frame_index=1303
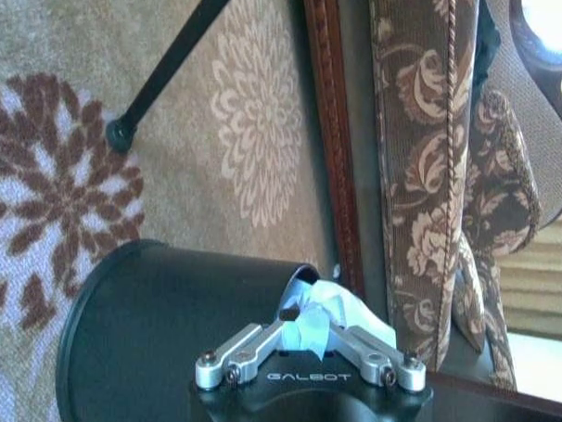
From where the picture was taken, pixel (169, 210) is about 49.1 cm away.
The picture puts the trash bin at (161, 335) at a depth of 30.7 cm.
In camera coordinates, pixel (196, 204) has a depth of 54.5 cm.
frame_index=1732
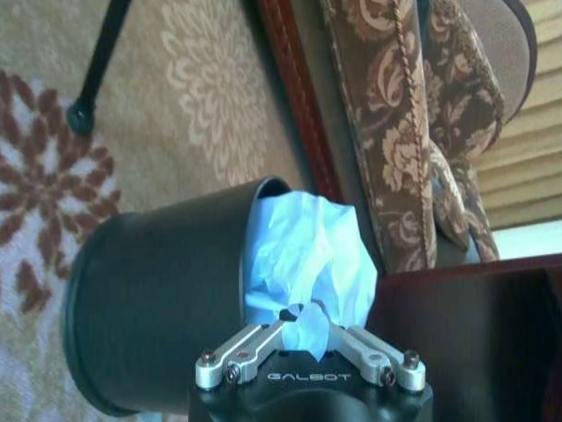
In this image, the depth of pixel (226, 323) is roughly 28.2 cm.
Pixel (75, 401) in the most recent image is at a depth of 37.1 cm.
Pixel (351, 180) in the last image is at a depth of 106.7 cm.
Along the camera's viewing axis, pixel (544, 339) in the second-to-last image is 250.2 cm out.
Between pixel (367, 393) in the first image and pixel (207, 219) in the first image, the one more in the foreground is pixel (367, 393) in the first image.
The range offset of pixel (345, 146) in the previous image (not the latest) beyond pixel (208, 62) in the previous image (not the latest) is 33.5 cm.
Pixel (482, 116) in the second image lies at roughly 149.8 cm from the camera.
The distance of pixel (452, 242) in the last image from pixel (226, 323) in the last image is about 128.6 cm.
